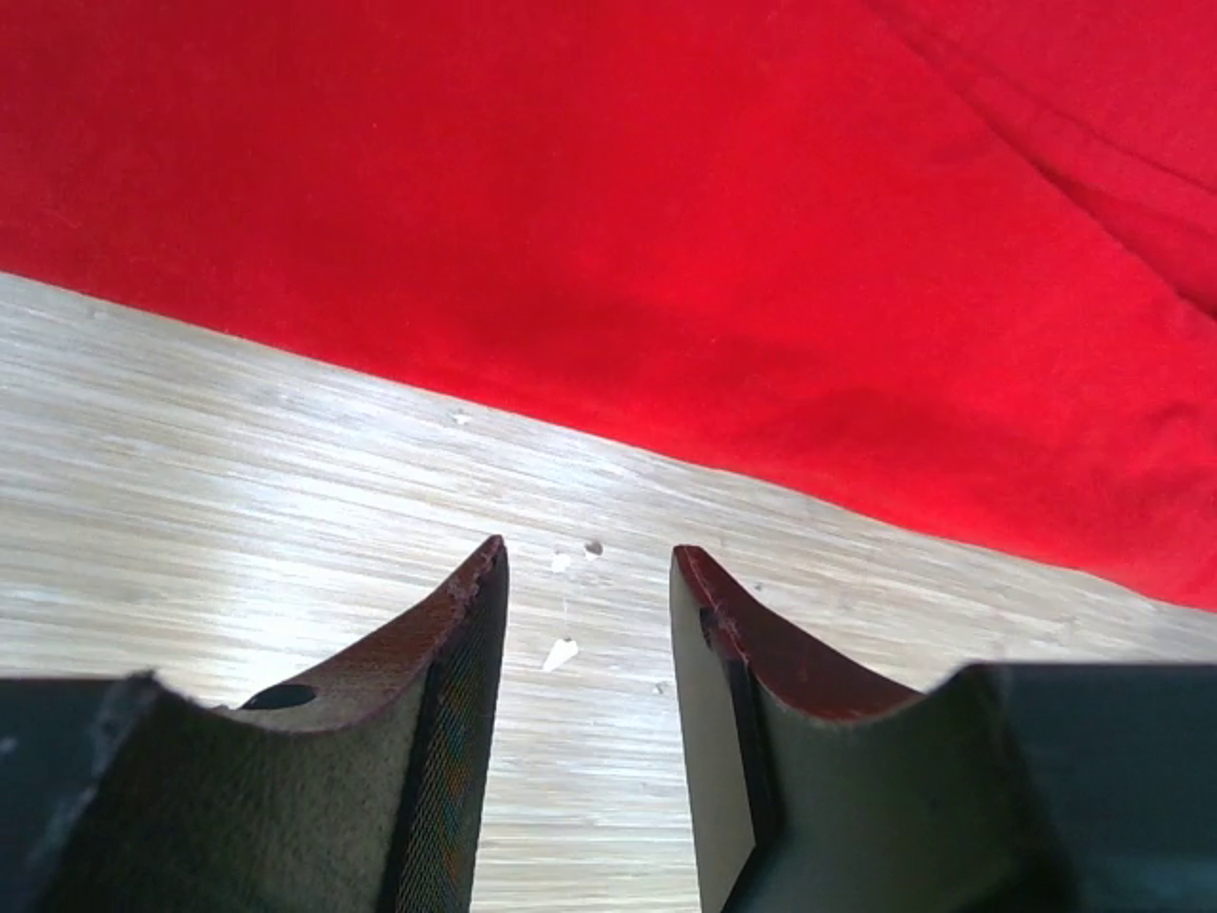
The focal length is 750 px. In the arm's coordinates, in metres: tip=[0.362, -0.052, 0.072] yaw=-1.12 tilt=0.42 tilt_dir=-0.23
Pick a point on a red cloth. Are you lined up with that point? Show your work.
Red cloth: at (871, 255)
Going straight down, the gripper lands at: (535, 419)
Gap right in the image ≈ 0.090 m
Gap up in the image ≈ 0.037 m
Image right, in the arm's axes = (cos(yaw), sin(yaw)) = (cos(-1.12), sin(-1.12)) = (0.436, -0.900)
Image up, in the arm's axes = (-sin(yaw), cos(yaw)) = (0.900, 0.436)
Move = gap right × image right + gap up × image up = 0.090 × (0.436, -0.900) + 0.037 × (0.900, 0.436) = (0.073, -0.065) m
New position = tip + move = (0.362, -0.052) + (0.073, -0.065) = (0.435, -0.117) m
Distance to move = √(0.073² + (-0.065)²) = 0.098 m
Lined up (within 0.02 m)? 0.098 ≥ 0.02, so no
